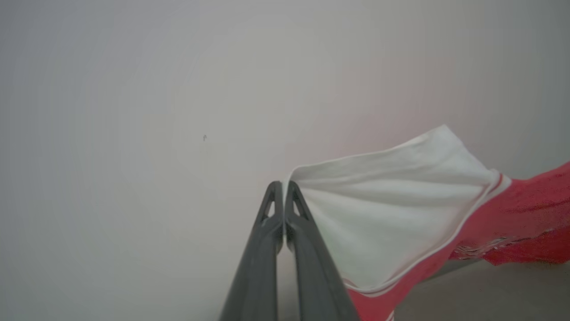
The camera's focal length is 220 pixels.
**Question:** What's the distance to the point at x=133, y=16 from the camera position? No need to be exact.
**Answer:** Approximately 0.31m

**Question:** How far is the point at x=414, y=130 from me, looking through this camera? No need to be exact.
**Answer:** Approximately 0.35m

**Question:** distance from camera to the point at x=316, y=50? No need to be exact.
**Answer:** Approximately 0.33m

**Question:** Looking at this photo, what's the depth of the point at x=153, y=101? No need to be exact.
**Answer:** Approximately 0.33m

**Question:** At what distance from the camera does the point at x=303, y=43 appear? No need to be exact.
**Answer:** Approximately 0.32m

